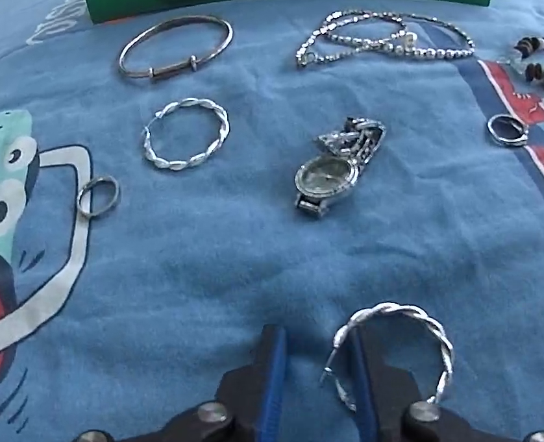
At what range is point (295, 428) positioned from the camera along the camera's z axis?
10.3 centimetres

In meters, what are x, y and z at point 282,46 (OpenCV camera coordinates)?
(0.004, -0.096, 0.205)

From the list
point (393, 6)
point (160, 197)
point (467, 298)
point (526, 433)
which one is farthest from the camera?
point (393, 6)

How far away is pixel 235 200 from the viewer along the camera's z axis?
15.2 cm

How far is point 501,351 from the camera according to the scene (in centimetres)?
10.6

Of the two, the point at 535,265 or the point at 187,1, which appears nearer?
the point at 535,265

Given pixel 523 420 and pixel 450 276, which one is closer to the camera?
pixel 523 420

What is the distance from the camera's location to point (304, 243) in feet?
0.449

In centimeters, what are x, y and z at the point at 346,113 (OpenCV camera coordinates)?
(3.2, -4.7, 17.0)

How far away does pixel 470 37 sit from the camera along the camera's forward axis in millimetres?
203

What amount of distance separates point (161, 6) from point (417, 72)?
0.185 m

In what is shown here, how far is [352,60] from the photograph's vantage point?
0.190m

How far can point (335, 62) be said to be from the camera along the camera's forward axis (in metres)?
0.191

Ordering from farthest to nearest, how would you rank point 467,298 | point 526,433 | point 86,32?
point 86,32 → point 467,298 → point 526,433

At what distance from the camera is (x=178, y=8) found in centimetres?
25.2

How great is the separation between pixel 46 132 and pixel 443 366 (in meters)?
0.215

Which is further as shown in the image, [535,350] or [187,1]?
[187,1]

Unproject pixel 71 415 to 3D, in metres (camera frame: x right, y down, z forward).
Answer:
(-0.069, 0.063, 0.110)

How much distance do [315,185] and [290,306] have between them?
48 millimetres

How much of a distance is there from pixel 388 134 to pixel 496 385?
108 mm

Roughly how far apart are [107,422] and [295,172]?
0.114 metres

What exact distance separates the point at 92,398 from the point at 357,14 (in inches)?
9.59

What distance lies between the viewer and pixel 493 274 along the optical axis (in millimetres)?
120
